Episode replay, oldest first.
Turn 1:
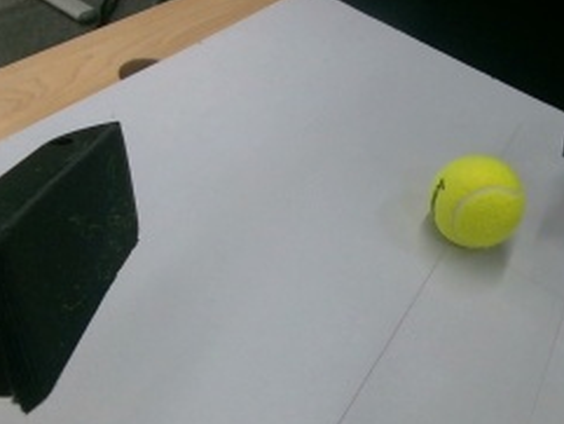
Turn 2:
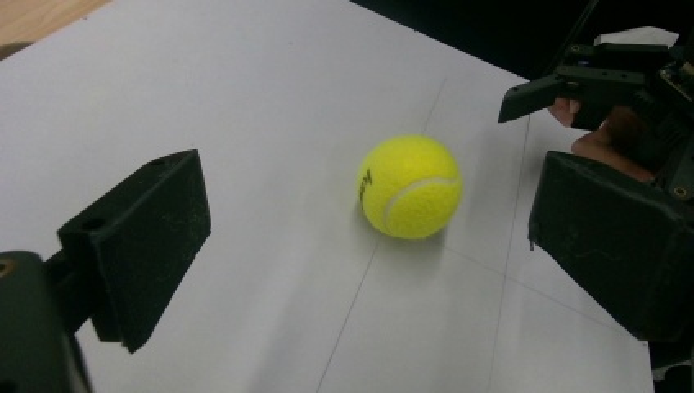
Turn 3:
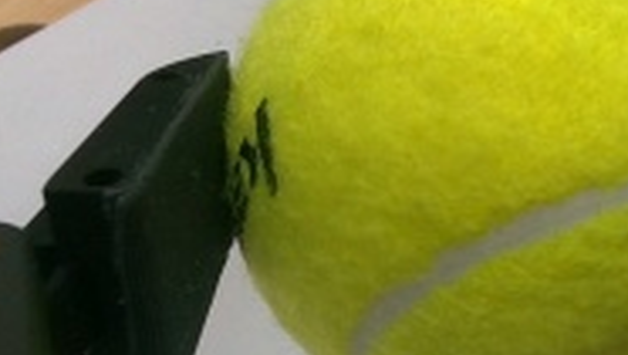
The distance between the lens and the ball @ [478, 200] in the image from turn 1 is 32.9 centimetres.
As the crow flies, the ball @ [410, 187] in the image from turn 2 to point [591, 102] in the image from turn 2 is 13.9 centimetres.
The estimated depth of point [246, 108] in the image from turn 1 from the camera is 44.3 centimetres.
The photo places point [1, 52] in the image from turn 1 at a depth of 153.6 centimetres.
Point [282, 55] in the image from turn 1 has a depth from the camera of 50.9 centimetres.
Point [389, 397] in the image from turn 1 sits 28.9 centimetres from the camera.
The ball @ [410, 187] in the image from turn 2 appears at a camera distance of 20.2 centimetres.
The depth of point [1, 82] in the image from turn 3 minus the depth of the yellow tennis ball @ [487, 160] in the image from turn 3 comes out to 30.5 centimetres.
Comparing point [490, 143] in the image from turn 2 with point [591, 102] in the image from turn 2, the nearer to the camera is point [591, 102] in the image from turn 2.
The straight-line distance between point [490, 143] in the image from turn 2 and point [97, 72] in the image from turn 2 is 33.2 centimetres.
